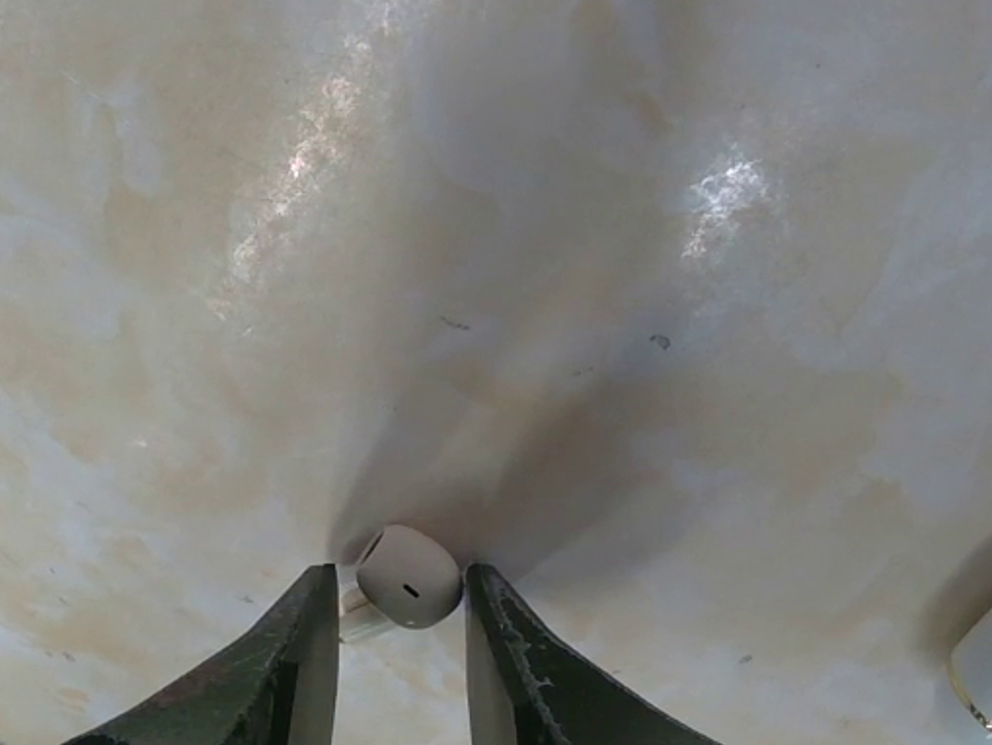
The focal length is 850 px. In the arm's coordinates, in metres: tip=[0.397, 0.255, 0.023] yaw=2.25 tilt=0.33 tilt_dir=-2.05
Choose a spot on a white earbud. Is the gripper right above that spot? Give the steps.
White earbud: pixel (410, 576)
Spot straight below the gripper: (402, 576)
Error right in the picture ≈ 0.002 m
Error up in the picture ≈ 0.004 m
Picture right, in the arm's axes = (cos(yaw), sin(yaw)) = (cos(2.25), sin(2.25)) = (-0.628, 0.778)
Picture up, in the arm's axes = (-sin(yaw), cos(yaw)) = (-0.778, -0.628)
Move = error right × picture right + error up × picture up = 0.002 × (-0.628, 0.778) + 0.004 × (-0.778, -0.628) = (-0.004, -0.001) m
Goal = tip + move = (0.397, 0.255) + (-0.004, -0.001) = (0.393, 0.254) m
Length of the move = √((-0.004)² + (-0.001)²) = 0.004 m
Lined up (within 0.02 m)? 0.004 < 0.02, so yes
